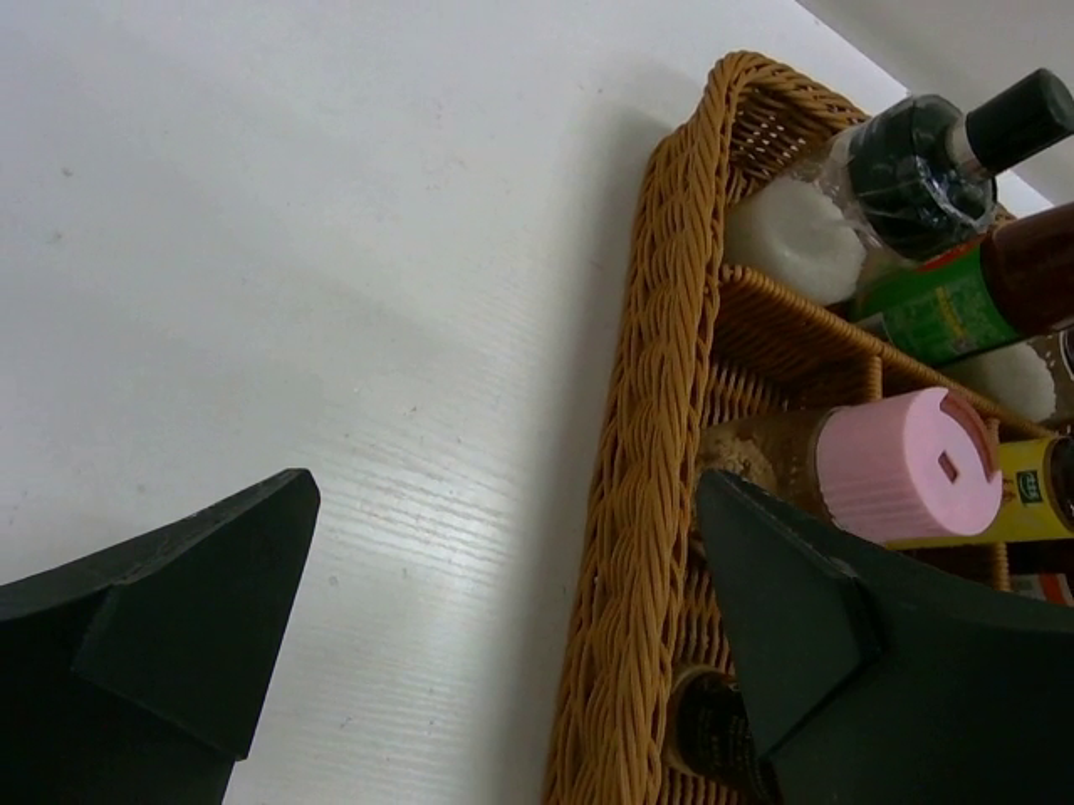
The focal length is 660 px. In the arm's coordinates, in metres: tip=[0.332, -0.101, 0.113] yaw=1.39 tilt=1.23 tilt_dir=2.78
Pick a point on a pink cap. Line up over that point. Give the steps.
Pink cap: at (907, 465)
Spot straight below the gripper: (385, 534)
Offset right in the image ≈ 0.122 m
Offset up in the image ≈ 0.012 m
Image right, in the arm's axes = (cos(yaw), sin(yaw)) = (cos(1.39), sin(1.39)) = (0.180, 0.984)
Image up, in the arm's axes = (-sin(yaw), cos(yaw)) = (-0.984, 0.180)
Move = offset right × image right + offset up × image up = 0.122 × (0.180, 0.984) + 0.012 × (-0.984, 0.180) = (0.010, 0.122) m
Target = tip + move = (0.332, -0.101) + (0.010, 0.122) = (0.342, 0.021) m
Length of the move = √(0.010² + 0.122²) = 0.122 m
Lined up before the move (within 0.02 m)? 0.122 ≥ 0.02, so no
